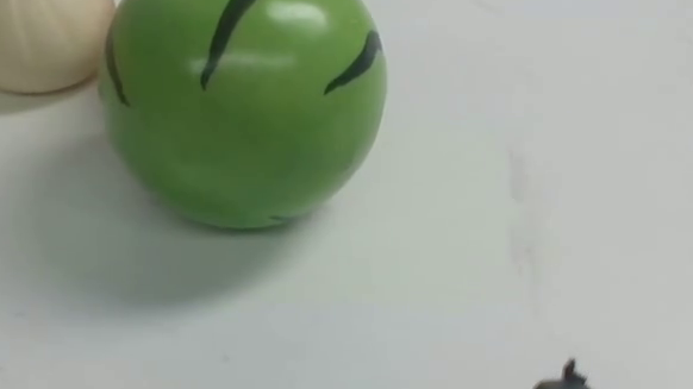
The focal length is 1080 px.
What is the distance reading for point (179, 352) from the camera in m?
0.264

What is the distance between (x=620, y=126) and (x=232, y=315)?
0.141 m

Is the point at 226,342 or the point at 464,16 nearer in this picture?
the point at 226,342

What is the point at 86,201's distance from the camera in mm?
302

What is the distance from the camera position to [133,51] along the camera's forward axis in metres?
0.256

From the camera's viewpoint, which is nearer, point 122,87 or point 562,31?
point 122,87

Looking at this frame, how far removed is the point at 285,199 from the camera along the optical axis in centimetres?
26.6

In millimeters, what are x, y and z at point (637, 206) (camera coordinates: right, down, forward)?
(82, 3, 315)

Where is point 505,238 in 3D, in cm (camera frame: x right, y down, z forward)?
(4.4, 1.2, 30.2)

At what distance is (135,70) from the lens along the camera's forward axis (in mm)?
255

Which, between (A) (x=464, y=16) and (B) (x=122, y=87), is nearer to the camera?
(B) (x=122, y=87)

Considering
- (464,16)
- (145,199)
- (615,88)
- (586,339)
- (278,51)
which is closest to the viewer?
(278,51)

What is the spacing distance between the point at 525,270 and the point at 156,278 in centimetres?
9.9

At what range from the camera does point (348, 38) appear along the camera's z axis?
26.3cm

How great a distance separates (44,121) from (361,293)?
0.116 m

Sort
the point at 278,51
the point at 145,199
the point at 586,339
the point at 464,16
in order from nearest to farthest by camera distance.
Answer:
the point at 278,51
the point at 586,339
the point at 145,199
the point at 464,16

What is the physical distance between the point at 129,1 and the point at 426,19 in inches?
5.55

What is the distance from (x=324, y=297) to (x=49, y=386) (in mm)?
73

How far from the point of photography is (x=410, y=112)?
341 millimetres

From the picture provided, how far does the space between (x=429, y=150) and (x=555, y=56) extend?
0.225 ft

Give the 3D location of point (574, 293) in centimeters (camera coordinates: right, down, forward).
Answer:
(5.9, 2.6, 28.9)

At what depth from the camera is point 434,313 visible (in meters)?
0.281

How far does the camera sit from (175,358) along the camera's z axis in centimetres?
26.3
